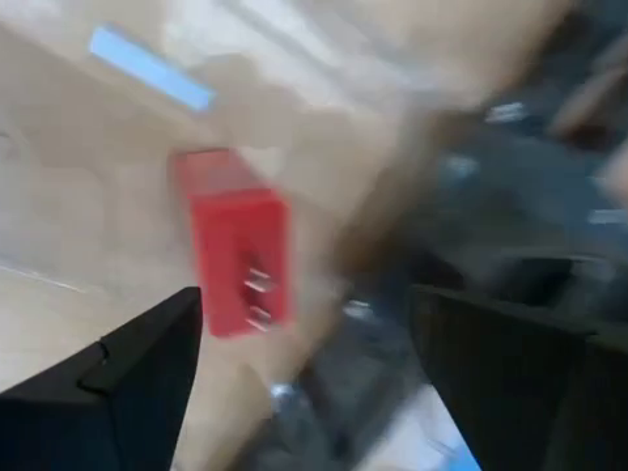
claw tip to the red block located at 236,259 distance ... 3.1 centimetres
